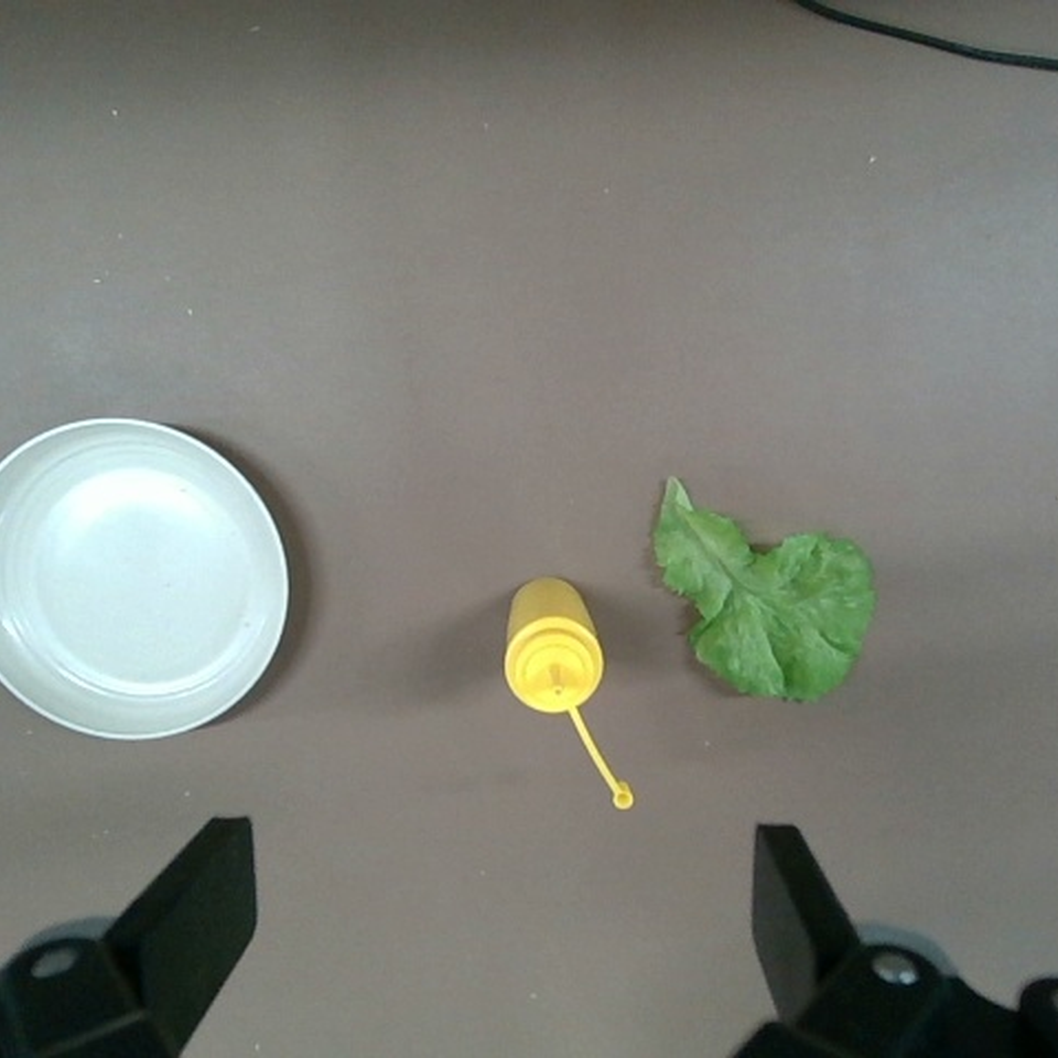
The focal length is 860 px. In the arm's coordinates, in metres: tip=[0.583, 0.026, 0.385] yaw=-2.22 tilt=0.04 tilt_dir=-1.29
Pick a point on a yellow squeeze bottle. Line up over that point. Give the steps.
Yellow squeeze bottle: at (554, 662)
Going straight down, the gripper lands at: (530, 575)
Error right in the image ≈ 0.012 m
Error up in the image ≈ -0.021 m
Image right, in the arm's axes = (cos(yaw), sin(yaw)) = (cos(-2.22), sin(-2.22)) = (-0.605, -0.797)
Image up, in the arm's axes = (-sin(yaw), cos(yaw)) = (0.797, -0.605)
Move = error right × image right + error up × image up = 0.012 × (-0.605, -0.797) + (-0.021) × (0.797, -0.605) = (-0.024, 0.003) m
New position = tip + move = (0.583, 0.026) + (-0.024, 0.003) = (0.559, 0.029) m
Distance to move = √((-0.024)² + 0.003²) = 0.024 m
Lined up before moving (within 0.02 m)? 0.024 ≥ 0.02, so no
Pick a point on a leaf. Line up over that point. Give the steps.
Leaf: at (785, 611)
Going straight down, the gripper lands at: (530, 575)
Error right in the image ≈ 0.163 m
Error up in the image ≈ -0.024 m
Image right, in the arm's axes = (cos(yaw), sin(yaw)) = (cos(-2.22), sin(-2.22)) = (-0.605, -0.797)
Image up, in the arm's axes = (-sin(yaw), cos(yaw)) = (0.797, -0.605)
Move = error right × image right + error up × image up = 0.163 × (-0.605, -0.797) + (-0.024) × (0.797, -0.605) = (-0.118, -0.115) m
New position = tip + move = (0.583, 0.026) + (-0.118, -0.115) = (0.465, -0.089) m
Distance to move = √((-0.118)² + (-0.115)²) = 0.165 m
Lined up before moving (within 0.02 m)? 0.165 ≥ 0.02, so no
